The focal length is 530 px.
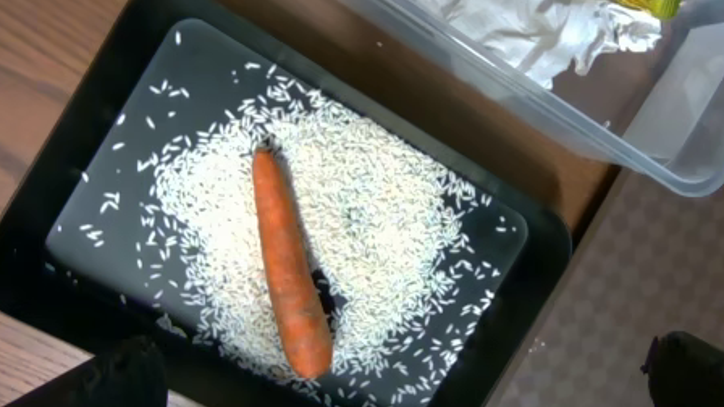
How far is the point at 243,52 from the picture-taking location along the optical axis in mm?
300

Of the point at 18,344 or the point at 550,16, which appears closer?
the point at 550,16

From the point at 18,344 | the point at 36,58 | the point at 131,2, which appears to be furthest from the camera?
the point at 18,344

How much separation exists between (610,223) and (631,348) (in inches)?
3.51

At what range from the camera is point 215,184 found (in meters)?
0.309

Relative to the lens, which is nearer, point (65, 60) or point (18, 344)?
point (65, 60)

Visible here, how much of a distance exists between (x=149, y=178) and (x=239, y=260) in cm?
6.9

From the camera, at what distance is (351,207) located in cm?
31.8

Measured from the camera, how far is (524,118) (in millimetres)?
322

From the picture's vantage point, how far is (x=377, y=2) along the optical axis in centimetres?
23.3

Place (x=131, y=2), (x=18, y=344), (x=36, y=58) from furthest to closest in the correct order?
(x=18, y=344) → (x=36, y=58) → (x=131, y=2)

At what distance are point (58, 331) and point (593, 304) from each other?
1.032 feet

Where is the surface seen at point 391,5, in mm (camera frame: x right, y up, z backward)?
(13, 85, -221)

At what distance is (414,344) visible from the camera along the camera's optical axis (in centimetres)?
33.5

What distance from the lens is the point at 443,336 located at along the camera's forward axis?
336mm

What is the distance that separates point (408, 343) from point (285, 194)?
0.122 m

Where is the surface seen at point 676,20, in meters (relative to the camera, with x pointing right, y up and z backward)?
(0.199, 0.116, -0.311)

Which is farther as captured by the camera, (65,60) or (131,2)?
(65,60)

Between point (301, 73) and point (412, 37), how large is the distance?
0.220ft

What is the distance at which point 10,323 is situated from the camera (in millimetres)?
317

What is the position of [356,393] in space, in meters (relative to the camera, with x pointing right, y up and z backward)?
(-0.003, -0.119, -0.337)

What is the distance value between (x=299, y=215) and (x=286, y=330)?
0.066 metres

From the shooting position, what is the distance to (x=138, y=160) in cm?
30.5
